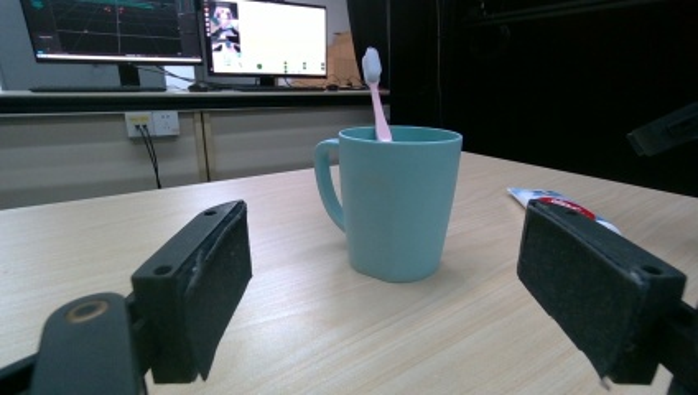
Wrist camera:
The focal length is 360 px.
Euclidean the spot at pixel (496,181)–the mug at (399,201) (mm): 333
distance from camera to the mug at (399,201) (mm): 228
distance from camera to the spot at pixel (437,196) (mm): 233
depth to the spot at pixel (79,231) (mm): 335
range to the spot at pixel (145,32) (mm): 1497
farther from viewpoint the spot at pixel (489,20) vs the spot at pixel (303,303): spot at pixel (489,20)
